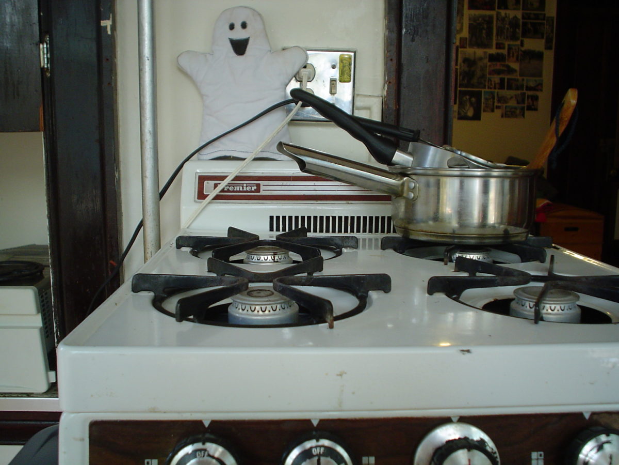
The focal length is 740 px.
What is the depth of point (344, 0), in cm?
120.8
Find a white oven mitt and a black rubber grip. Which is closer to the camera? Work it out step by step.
White oven mitt: at (241, 84), depth ~ 118.6 cm
Black rubber grip: at (349, 125), depth ~ 98.6 cm
Comparison: 98.6 < 118.6
Closer to the camera: black rubber grip
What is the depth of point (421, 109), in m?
1.221
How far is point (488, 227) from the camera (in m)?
0.919
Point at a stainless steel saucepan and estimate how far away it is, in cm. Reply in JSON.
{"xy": [439, 198], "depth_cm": 92.6}
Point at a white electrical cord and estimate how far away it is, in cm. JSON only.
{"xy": [250, 157], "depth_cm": 113.0}
